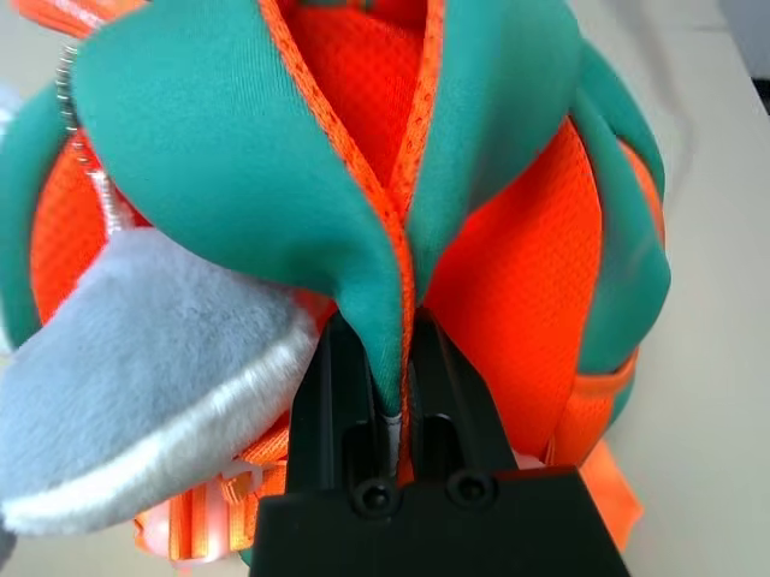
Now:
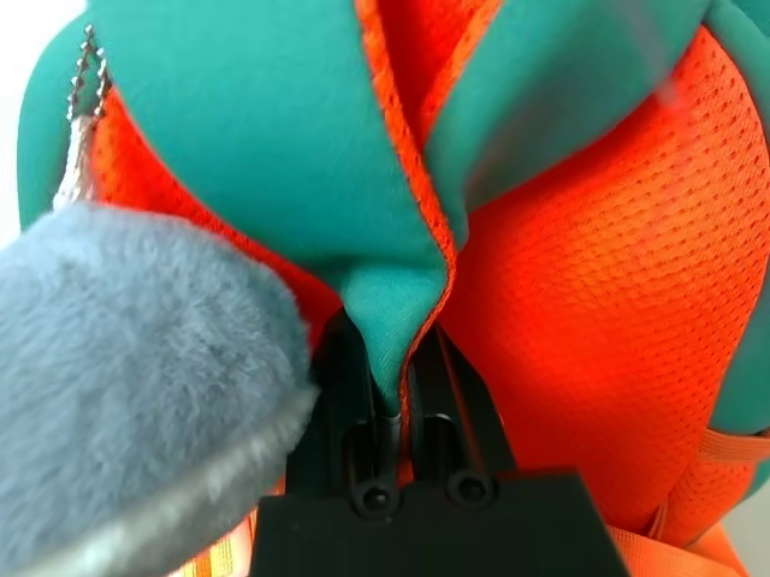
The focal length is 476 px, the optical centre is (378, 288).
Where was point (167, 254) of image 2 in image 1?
moved
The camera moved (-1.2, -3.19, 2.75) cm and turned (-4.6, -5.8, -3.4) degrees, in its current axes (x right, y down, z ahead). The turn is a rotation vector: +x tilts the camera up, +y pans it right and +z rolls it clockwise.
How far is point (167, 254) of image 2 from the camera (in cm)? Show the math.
In image 1: it moved, so can't triangulate
Depth by eye ≈ 8.9 cm
